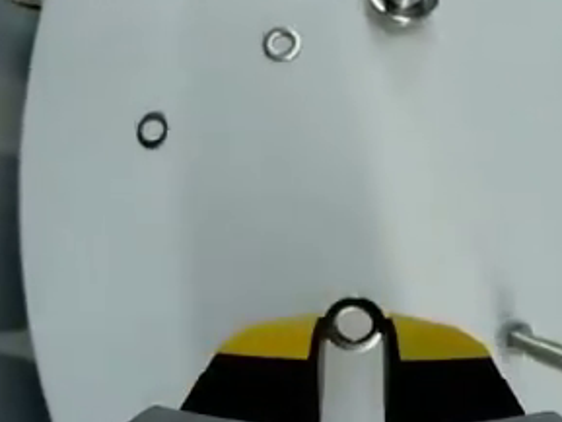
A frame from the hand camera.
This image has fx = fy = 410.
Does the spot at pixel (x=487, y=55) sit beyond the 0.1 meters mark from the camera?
Yes.
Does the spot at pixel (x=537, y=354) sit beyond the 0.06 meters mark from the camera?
Yes.
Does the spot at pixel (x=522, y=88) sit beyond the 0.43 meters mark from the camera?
No.
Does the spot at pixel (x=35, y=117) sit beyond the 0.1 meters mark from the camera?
Yes.
